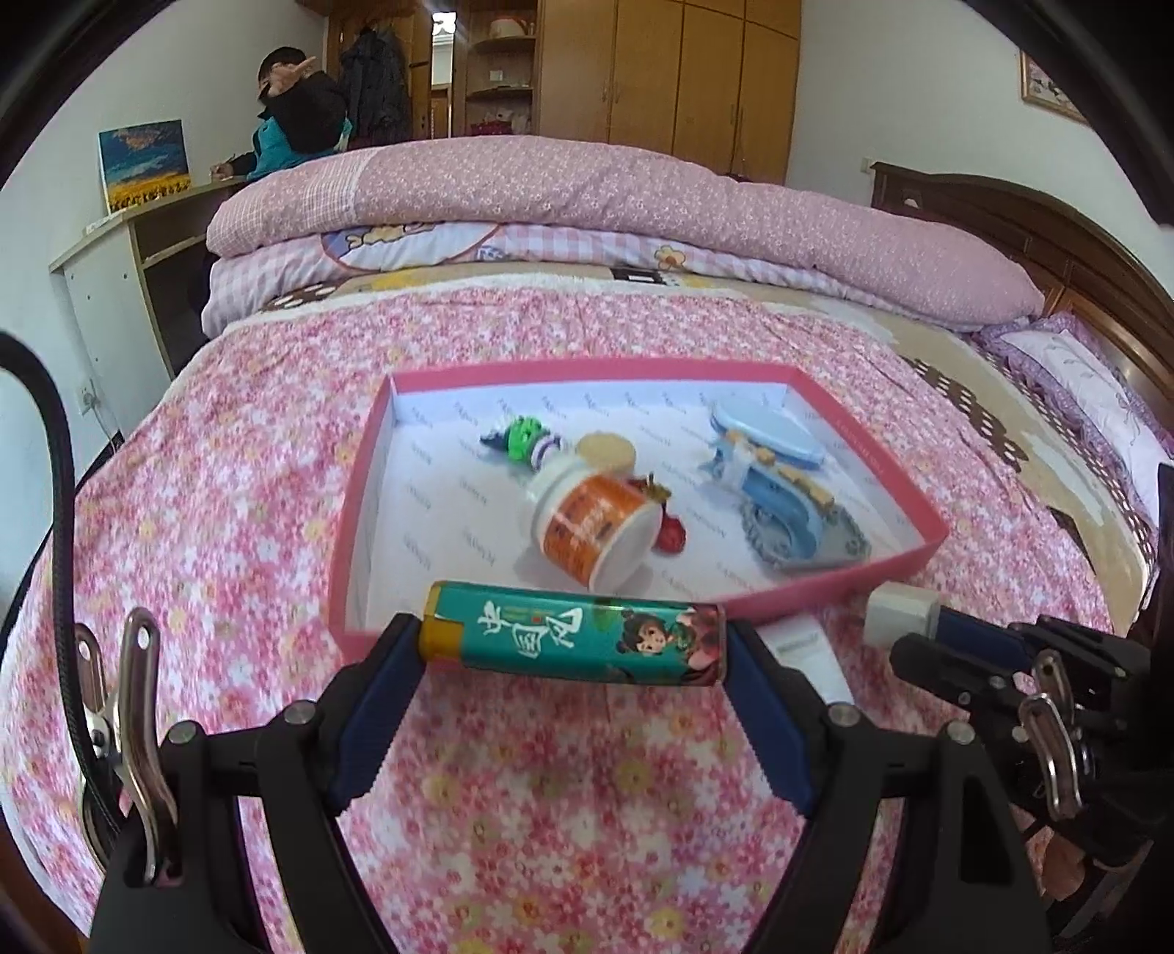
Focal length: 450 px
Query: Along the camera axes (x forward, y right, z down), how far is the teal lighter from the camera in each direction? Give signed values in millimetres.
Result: 105, 1, 32
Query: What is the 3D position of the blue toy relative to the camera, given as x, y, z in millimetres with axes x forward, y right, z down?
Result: 201, 100, 2
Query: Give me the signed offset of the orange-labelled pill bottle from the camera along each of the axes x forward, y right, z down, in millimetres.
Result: 150, 8, 10
